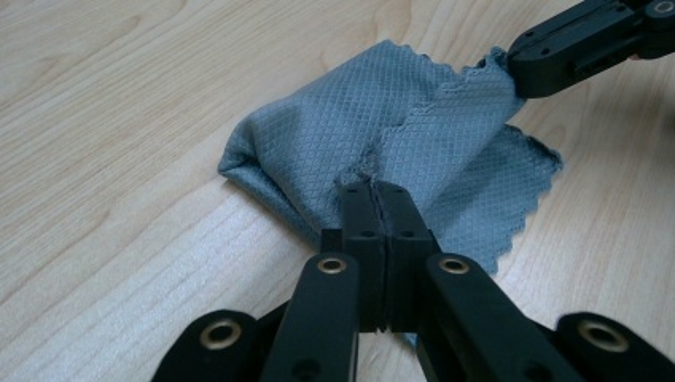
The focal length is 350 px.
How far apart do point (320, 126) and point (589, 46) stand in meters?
0.105

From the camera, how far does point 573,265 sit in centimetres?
14.7

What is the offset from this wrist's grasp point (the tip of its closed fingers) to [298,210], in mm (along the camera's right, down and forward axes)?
(-24, 0, 10)

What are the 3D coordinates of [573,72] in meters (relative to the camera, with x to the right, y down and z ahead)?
(0.091, -0.046, 0.133)

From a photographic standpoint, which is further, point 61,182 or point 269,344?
point 61,182

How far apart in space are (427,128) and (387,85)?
36 mm

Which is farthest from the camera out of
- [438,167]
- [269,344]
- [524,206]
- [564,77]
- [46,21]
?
[46,21]

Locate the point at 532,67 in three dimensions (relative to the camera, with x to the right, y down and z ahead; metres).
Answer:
(0.077, -0.049, 0.135)

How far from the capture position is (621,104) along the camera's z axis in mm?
206

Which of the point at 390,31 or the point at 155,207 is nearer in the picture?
the point at 155,207

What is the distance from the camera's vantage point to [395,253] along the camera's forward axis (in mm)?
77

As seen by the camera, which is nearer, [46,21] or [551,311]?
[551,311]

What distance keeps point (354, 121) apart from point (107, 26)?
16.5 centimetres

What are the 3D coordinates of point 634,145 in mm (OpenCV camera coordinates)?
(164, -25, 189)

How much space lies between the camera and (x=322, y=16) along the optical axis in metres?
0.217

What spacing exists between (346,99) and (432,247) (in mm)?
71

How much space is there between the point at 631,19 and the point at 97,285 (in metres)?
0.211

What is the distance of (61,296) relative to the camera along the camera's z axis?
0.120m

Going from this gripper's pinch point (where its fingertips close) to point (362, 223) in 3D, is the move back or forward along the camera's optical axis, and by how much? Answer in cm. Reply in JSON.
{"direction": "back", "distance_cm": 3.0}

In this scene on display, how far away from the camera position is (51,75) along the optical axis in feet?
0.555

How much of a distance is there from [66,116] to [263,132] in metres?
0.107

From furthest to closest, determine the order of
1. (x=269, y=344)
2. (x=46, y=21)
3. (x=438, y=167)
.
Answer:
(x=46, y=21) → (x=438, y=167) → (x=269, y=344)

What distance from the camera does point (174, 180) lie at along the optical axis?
147mm

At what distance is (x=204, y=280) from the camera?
128 millimetres

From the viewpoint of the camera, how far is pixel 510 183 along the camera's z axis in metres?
0.161

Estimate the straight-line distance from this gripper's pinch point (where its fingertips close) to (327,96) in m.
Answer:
0.047

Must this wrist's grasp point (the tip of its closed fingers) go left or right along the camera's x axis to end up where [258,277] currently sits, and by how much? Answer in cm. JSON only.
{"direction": "left", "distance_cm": 3.9}
